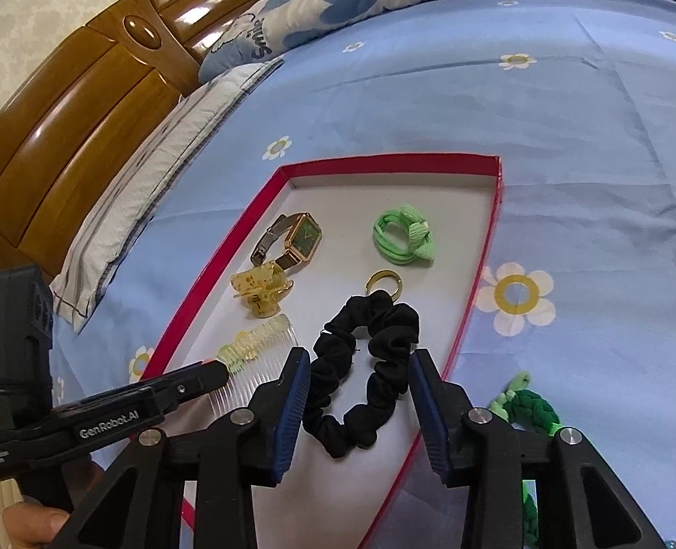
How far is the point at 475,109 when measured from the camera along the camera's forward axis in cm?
25.1

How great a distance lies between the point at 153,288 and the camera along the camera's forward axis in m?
0.35

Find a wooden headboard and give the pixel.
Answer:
[80, 96]

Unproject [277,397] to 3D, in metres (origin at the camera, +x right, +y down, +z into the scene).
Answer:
(-0.019, 0.038, 0.093)

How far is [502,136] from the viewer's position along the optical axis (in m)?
0.22

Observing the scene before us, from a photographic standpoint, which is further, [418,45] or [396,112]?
[418,45]

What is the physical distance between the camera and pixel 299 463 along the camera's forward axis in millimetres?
154

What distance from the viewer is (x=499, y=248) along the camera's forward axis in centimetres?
17.4

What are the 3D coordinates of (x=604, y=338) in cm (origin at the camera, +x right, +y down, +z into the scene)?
(13.3, 3.3, 11.5)

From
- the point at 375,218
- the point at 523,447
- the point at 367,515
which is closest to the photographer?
the point at 523,447

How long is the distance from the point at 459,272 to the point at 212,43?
4.088 ft

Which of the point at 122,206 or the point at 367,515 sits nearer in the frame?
the point at 367,515

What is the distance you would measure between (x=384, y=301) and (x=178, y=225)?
0.36m

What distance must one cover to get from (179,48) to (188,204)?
0.85 metres

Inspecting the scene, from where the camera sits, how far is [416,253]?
0.19m

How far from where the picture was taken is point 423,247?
0.616 feet

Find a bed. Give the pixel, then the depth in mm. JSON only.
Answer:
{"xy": [606, 127], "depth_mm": 168}

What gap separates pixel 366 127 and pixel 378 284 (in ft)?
0.65

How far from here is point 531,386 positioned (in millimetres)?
125
